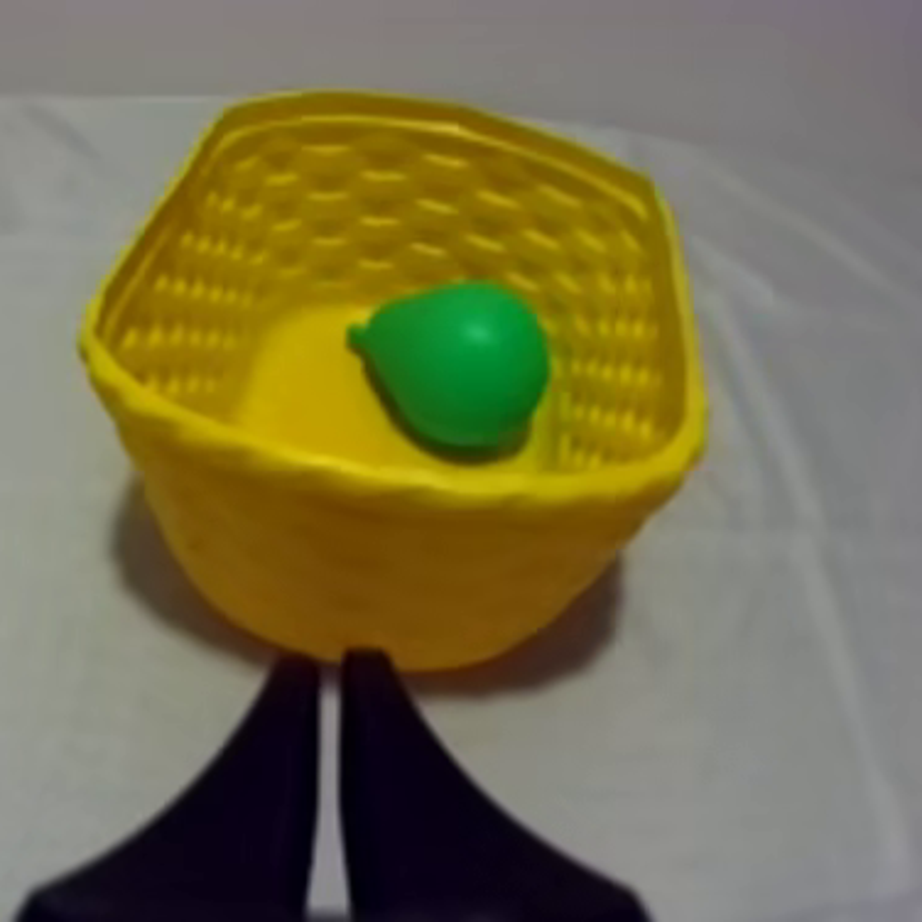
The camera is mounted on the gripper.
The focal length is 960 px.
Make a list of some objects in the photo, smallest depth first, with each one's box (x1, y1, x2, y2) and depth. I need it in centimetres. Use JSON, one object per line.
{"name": "yellow basket", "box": [81, 93, 706, 669], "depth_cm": 23.6}
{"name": "green balloon-shaped toy", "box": [348, 282, 549, 454], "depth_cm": 35.5}

